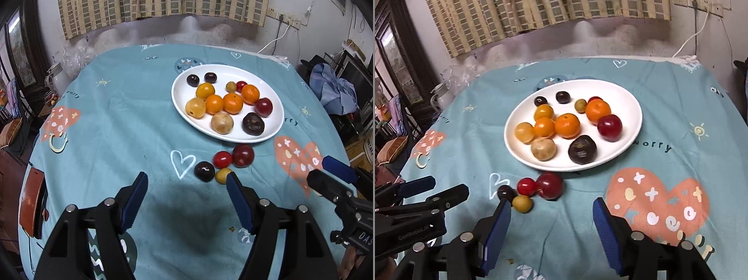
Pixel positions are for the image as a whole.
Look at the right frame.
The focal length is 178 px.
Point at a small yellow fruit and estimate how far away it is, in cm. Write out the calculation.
Location: (522, 204)
Edges: (514, 198), (531, 209)
Size in pixels = sqrt((531 - 514)^2 + (209 - 198)^2) = 20 px
Actual size ≈ 2.8 cm
Distance = focal length * actual size / size in pixels = 178 * 2.8 / 20 = 24.9 cm
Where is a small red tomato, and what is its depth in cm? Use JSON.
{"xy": [526, 186], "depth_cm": 24.9}
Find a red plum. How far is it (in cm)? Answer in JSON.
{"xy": [550, 185], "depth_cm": 23.3}
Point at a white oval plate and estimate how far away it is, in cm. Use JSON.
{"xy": [630, 103], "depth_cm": 30.1}
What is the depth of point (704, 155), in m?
0.206
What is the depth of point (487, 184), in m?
0.296
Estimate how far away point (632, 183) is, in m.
0.228
